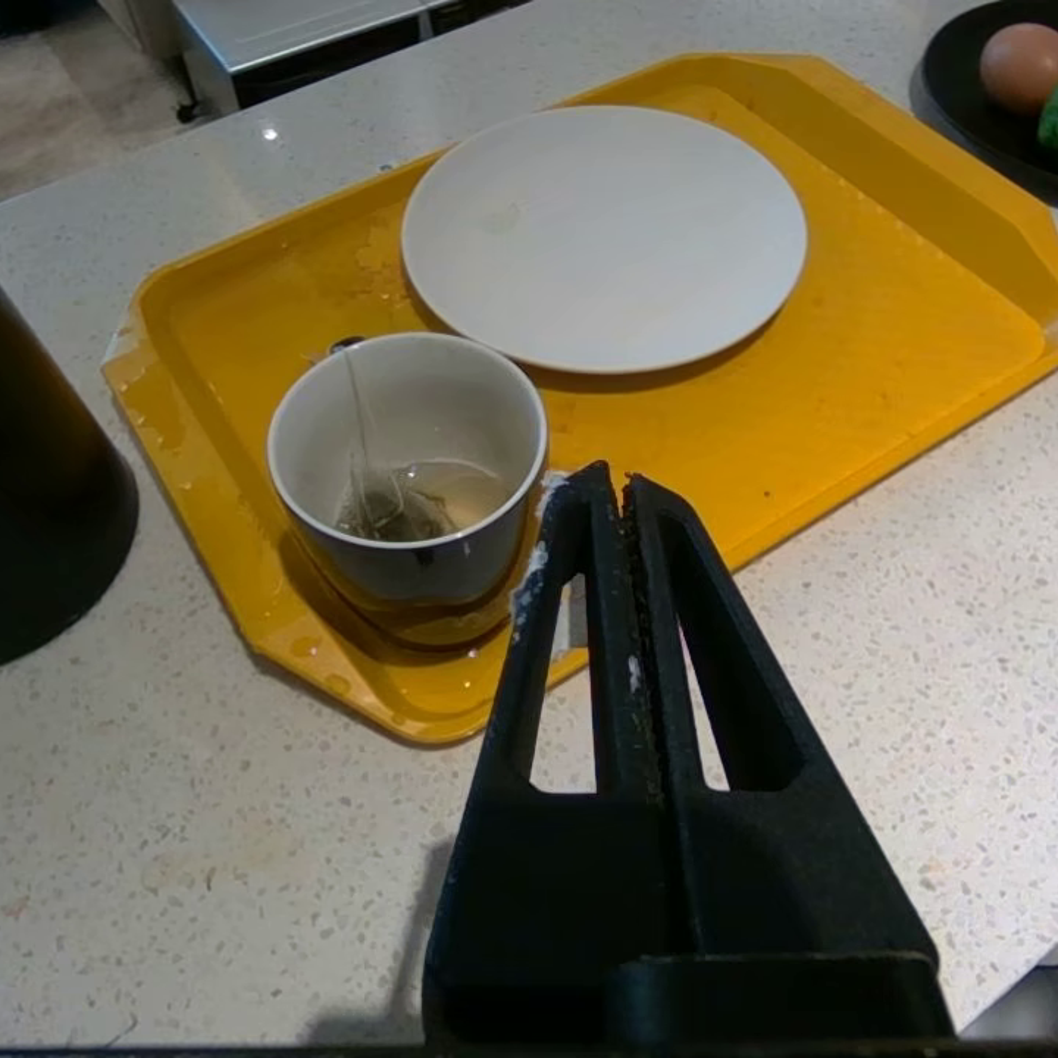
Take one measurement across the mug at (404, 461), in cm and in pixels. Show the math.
True span: about 10.0 cm
Opposite edges: (368, 617), (434, 332)
Span in pixels = sqrt((434 - 368)^2 + (617 - 332)^2) = 293 px
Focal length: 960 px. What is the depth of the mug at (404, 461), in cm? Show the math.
Distance = focal length * true span / span in pixels = 960 * 10.0 / 293 = 32.8 cm
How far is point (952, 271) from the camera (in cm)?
48.9
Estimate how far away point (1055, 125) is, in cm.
49.6
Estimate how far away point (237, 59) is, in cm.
161.6
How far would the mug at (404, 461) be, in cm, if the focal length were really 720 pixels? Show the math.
Distance = focal length * true span / span in pixels = 720 * 10.0 / 293 = 24.6 cm
